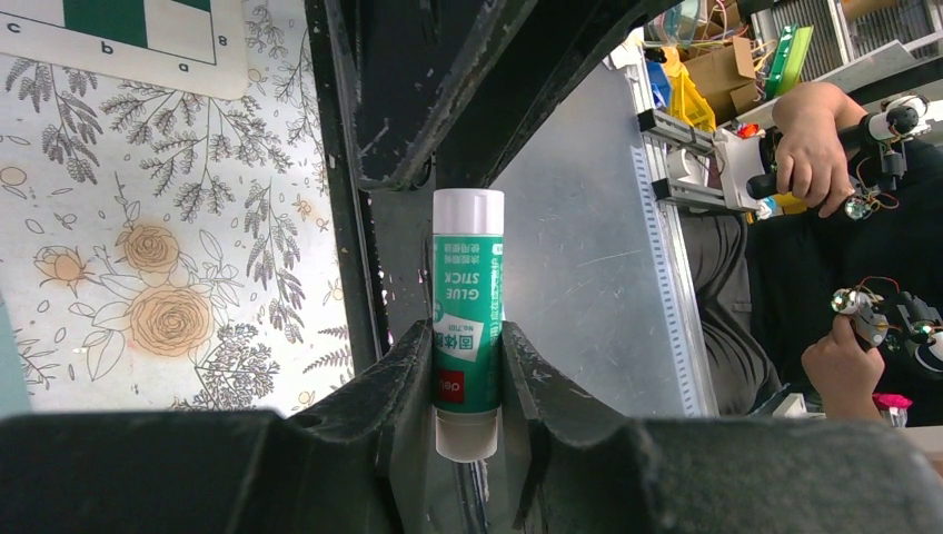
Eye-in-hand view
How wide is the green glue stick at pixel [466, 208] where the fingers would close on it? about 1.8 cm
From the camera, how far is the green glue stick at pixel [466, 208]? about 12.4 cm
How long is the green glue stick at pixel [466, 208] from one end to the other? about 7.4 cm
